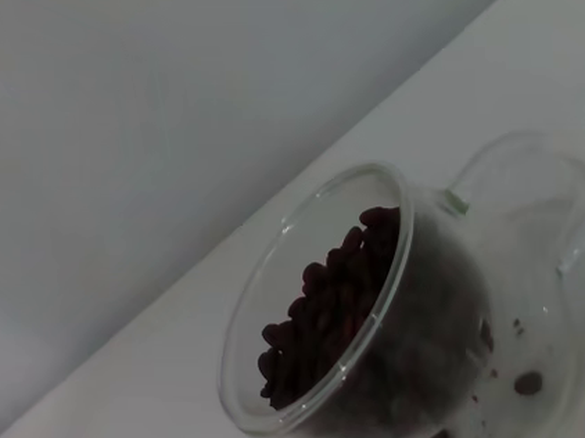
### how far away is point x=416, y=381 from the camera in this shot
Use cm. Format: JSON
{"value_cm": 21.2}

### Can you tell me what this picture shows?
A tilted clear cup with a handle holds a pile of dark red-brown beans against a plain pale background.

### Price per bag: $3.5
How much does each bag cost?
$3.5

### Tell me how far into the scene the beans at pixel x=322, y=301 sits, measured from the camera. Use cm. Format: JSON
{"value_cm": 25.6}

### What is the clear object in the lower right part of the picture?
A glass cup with a handle

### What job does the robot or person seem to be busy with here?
Possibly pouring or scooping dark beans

